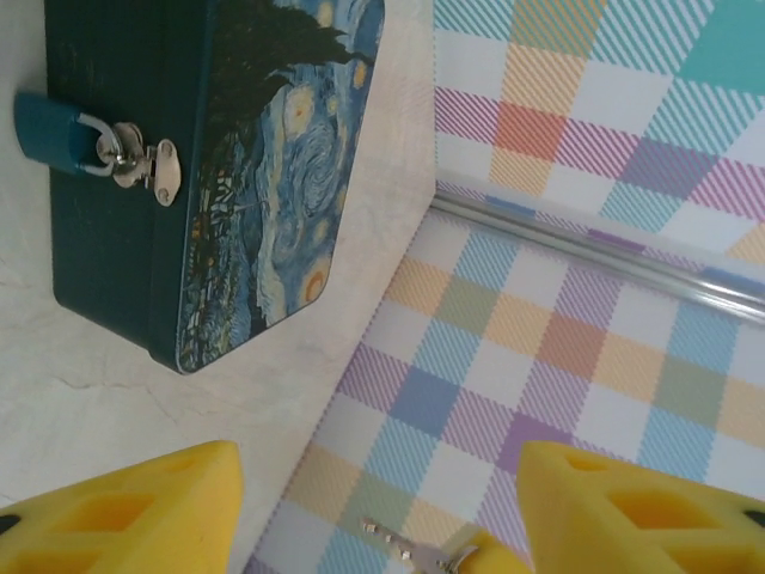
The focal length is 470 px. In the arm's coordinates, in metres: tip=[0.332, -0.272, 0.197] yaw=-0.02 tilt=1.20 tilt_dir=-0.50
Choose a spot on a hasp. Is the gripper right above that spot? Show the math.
Hasp: at (161, 173)
Where the gripper would land: left of the image
Offset right in the image ≈ 0.064 m
Offset up in the image ≈ -0.007 m
Image right, in the arm's axes = (cos(yaw), sin(yaw)) = (cos(-0.02), sin(-0.02)) = (1.000, -0.020)
Image up, in the arm's axes = (-sin(yaw), cos(yaw)) = (0.020, 1.000)
Move = offset right × image right + offset up × image up = 0.064 × (1.000, -0.020) + (-0.007) × (0.020, 1.000) = (0.064, -0.008) m
Goal = tip + move = (0.332, -0.272) + (0.064, -0.008) = (0.396, -0.280) m
Length of the move = √(0.064² + (-0.008)²) = 0.064 m
Lined up (within 0.02 m)? 0.064 ≥ 0.02, so no
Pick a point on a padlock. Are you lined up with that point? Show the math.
Padlock: at (54, 132)
Where the gripper would land: left of the image
Offset right in the image ≈ 0.062 m
Offset up in the image ≈ 0.000 m
Image right, in the arm's axes = (cos(yaw), sin(yaw)) = (cos(-0.02), sin(-0.02)) = (1.000, -0.020)
Image up, in the arm's axes = (-sin(yaw), cos(yaw)) = (0.020, 1.000)
Move = offset right × image right + offset up × image up = 0.062 × (1.000, -0.020) + 0.000 × (0.020, 1.000) = (0.062, -0.001) m
Goal = tip + move = (0.332, -0.272) + (0.062, -0.001) = (0.394, -0.273) m
Length of the move = √(0.062² + (-0.001)²) = 0.062 m
Lined up (within 0.02 m)? 0.062 ≥ 0.02, so no
